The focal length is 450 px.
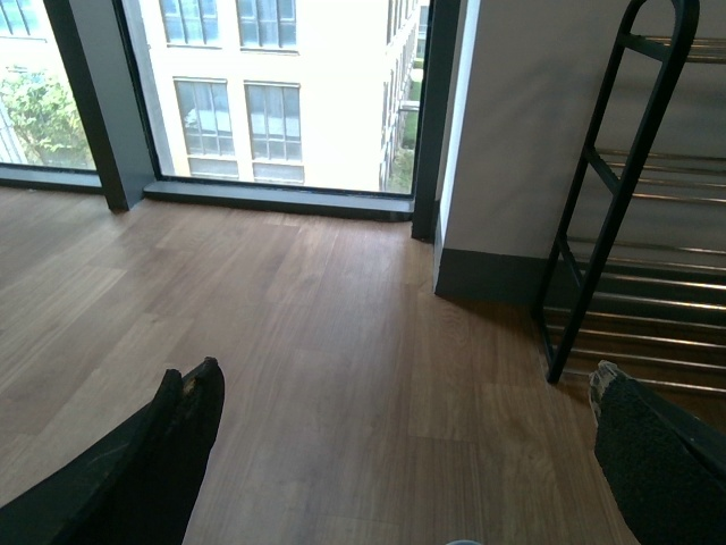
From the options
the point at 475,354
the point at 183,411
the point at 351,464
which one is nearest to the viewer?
the point at 183,411

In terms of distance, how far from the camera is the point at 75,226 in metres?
1.210

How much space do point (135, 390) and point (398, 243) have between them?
68.1 centimetres

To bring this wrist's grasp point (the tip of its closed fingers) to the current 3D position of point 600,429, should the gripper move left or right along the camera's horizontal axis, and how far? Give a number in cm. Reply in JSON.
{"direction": "right", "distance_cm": 4.0}

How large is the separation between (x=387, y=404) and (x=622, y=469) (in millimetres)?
649

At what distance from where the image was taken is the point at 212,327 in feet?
2.829

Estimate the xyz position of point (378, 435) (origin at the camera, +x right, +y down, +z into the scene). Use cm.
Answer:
(2.3, 23.1, 66.9)

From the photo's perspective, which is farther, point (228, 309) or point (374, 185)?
point (374, 185)

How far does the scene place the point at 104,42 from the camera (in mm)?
1153

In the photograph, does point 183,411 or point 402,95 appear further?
point 402,95

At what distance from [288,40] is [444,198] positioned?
626mm

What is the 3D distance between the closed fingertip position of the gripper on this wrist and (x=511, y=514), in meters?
0.576

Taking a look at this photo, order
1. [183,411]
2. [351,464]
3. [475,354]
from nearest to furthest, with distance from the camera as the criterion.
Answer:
[183,411], [351,464], [475,354]

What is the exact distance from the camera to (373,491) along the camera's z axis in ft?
1.971

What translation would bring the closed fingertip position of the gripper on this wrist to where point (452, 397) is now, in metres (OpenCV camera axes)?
(0.135, 0.169, 0.624)

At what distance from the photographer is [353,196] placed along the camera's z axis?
1.361 metres

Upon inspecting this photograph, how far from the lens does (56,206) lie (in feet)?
4.333

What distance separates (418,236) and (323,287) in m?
0.359

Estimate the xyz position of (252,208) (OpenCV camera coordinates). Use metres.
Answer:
(-0.323, -0.208, 1.332)

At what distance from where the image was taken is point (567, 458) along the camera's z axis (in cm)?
63.9

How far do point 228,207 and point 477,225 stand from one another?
0.775m

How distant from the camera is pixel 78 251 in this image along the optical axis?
3.604 ft

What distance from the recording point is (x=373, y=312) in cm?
90.6

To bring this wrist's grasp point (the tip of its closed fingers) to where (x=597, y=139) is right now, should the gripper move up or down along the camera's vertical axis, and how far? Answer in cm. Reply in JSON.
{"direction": "up", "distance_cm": 23.7}

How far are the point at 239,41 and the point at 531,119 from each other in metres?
0.889

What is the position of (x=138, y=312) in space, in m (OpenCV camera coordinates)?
(-0.445, 0.067, 0.897)
